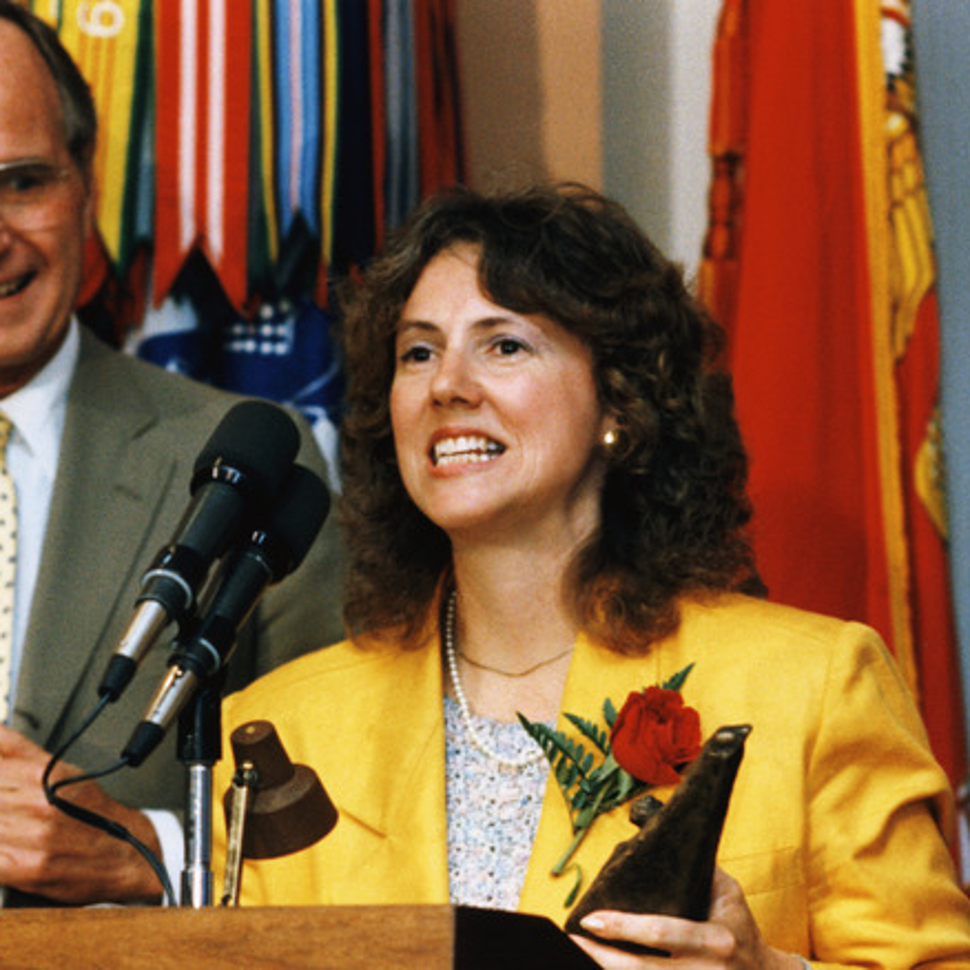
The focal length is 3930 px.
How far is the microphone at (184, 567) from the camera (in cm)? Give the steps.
Edges: (284, 410), (97, 692)
Real size parallel to the image plane ≈ 29.4 cm
Size in the image = √((284 - 97)² + (692 - 410)²) = 338 px
Distance = focal length · real size / size in the image = 3930 · 29.4 / 338 = 341.8 cm
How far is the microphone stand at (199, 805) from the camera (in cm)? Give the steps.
Edges: (202, 683), (190, 906)
Real size parallel to the image plane ≈ 19.0 cm
Size in the image = √((202 - 190)² + (906 - 683)²) = 223 px
Distance = focal length · real size / size in the image = 3930 · 19.0 / 223 = 334.8 cm
